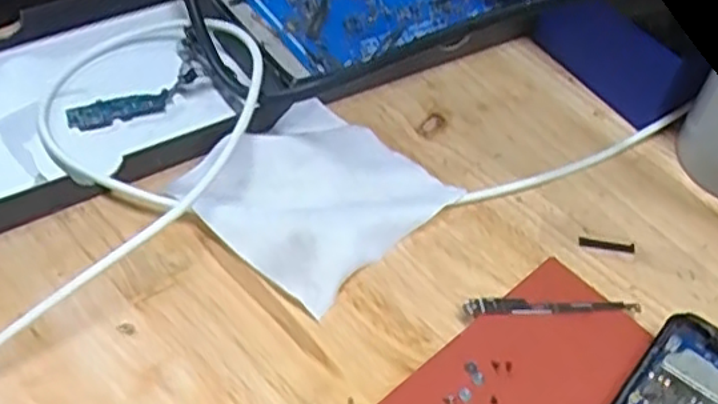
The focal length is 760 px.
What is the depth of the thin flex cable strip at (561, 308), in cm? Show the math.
Opposite edges: (461, 308), (637, 304)
True span: about 6.5 cm
Span in pixels = sqrt((637 - 461)^2 + (308 - 304)^2) = 176 px
Distance = focal length * true span / span in pixels = 760 * 6.5 / 176 = 28.1 cm
